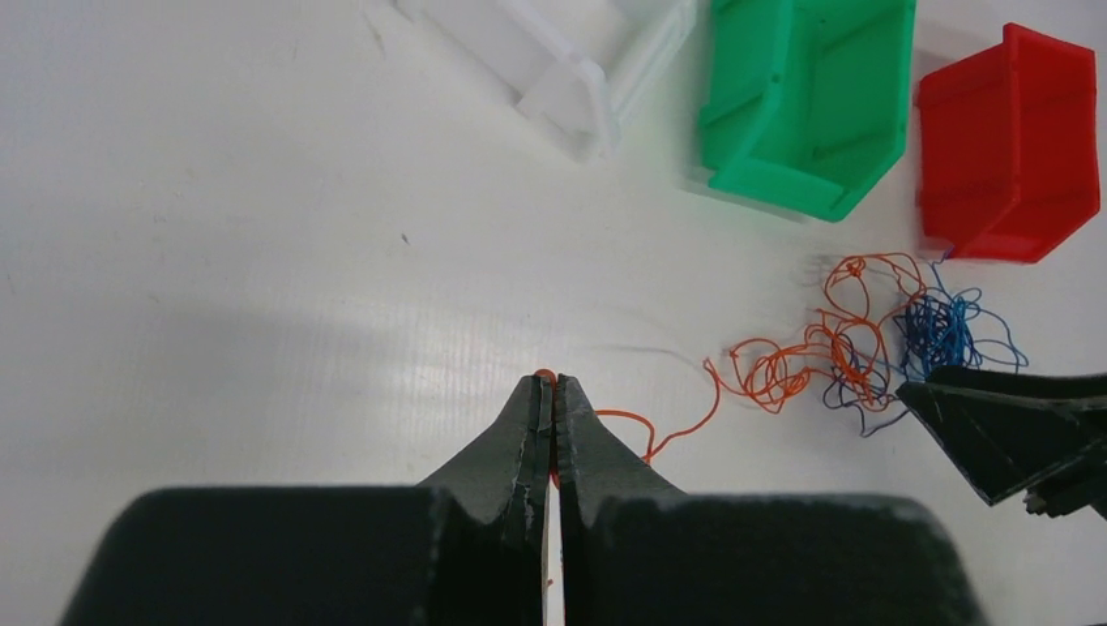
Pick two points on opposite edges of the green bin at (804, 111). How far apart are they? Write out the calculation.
Real span ~ 13.6 cm
Edge pixels: (708, 101), (908, 112)
Span in pixels = sqrt((908 - 708)**2 + (112 - 101)**2) = 200 px
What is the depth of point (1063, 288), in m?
0.588
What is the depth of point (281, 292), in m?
0.317
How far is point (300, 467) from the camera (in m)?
0.320
